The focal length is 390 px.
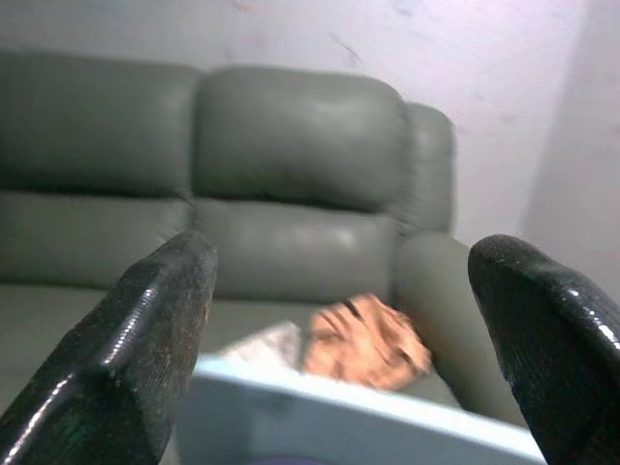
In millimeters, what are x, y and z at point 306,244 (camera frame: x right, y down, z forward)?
(-6, 39, 908)

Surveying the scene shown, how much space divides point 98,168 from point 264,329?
53.7 cm

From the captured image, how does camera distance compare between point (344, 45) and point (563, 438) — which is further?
point (344, 45)

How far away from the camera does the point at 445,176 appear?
99.1 centimetres

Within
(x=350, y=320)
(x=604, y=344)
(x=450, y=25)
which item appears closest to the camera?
(x=604, y=344)

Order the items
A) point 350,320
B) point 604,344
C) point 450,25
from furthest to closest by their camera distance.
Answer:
point 450,25 → point 350,320 → point 604,344

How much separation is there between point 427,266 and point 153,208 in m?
0.647

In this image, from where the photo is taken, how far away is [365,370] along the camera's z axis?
0.703 m

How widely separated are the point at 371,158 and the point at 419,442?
2.207 feet

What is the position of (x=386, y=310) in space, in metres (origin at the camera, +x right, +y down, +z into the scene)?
(0.164, 0.176, 0.835)

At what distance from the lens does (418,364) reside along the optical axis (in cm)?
68.9

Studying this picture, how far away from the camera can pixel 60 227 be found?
90.2 centimetres

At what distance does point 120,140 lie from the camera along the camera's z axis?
0.901 metres

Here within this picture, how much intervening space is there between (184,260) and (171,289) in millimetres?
10

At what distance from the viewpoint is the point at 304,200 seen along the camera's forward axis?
94.5 centimetres

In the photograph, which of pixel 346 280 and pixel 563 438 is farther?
pixel 346 280

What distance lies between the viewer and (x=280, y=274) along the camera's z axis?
89.5 centimetres

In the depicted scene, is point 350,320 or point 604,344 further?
point 350,320

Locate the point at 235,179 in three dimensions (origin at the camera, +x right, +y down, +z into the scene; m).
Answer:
(-0.171, -0.112, 0.922)

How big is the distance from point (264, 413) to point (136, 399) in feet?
1.139

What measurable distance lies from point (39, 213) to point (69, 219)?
75 mm

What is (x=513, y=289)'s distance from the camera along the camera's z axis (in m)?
0.080

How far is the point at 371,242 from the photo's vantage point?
92.8cm
